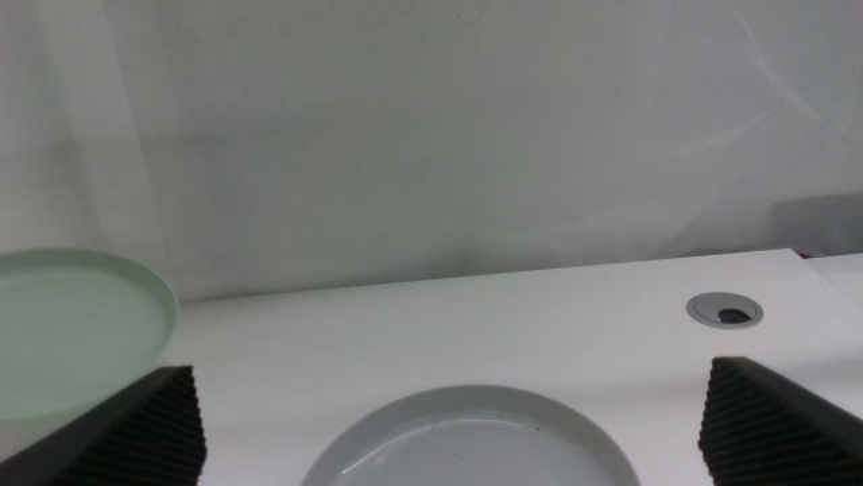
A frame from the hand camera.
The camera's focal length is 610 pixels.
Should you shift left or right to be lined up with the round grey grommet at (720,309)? Right.
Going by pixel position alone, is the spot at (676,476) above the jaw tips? No.
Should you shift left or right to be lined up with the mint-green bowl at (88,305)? Left.
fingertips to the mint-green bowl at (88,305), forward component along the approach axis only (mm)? 298 millimeters.
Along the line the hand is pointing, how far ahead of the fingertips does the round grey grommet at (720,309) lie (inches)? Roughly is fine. 14 inches.
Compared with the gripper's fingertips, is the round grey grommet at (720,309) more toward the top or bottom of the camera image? Top.
